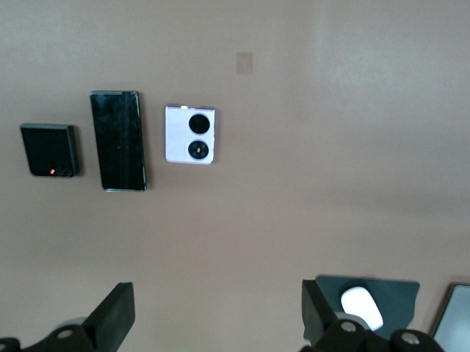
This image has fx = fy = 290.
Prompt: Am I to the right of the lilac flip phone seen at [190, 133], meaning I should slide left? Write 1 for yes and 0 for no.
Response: 1

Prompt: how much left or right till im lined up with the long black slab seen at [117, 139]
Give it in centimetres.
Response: Should be 18 centimetres left.

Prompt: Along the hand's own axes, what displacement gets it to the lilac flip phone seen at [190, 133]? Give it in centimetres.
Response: You'd move 6 centimetres left, 11 centimetres up and 28 centimetres forward.

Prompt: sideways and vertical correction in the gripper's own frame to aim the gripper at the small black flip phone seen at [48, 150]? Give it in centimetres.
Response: Go 29 centimetres left and 8 centimetres up.

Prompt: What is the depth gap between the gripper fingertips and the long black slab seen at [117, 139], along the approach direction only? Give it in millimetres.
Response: About 286 millimetres along the axis.

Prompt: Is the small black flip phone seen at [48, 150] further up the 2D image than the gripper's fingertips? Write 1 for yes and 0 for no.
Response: 1.

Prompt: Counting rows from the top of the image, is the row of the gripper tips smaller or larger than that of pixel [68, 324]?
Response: The row number is smaller for the gripper tips.

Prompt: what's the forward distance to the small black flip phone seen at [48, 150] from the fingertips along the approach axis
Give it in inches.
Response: Looks like 11 inches.

